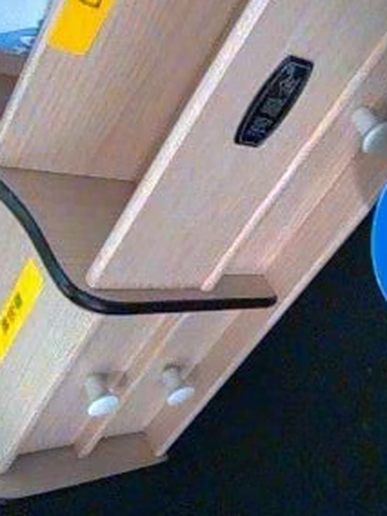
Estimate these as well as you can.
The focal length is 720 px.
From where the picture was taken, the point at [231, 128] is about 7.8 inches away.
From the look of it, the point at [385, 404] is 9.8 inches from the camera.
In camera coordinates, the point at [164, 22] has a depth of 9.2 inches.
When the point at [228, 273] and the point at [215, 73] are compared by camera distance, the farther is the point at [228, 273].
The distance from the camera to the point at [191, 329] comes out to 11.2 inches.
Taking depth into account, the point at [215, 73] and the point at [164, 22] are 2.3 inches apart.
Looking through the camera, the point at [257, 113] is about 7.8 inches away.
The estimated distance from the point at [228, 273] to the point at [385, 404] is 2.9 inches.
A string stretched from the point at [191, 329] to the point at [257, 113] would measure 4.4 inches.
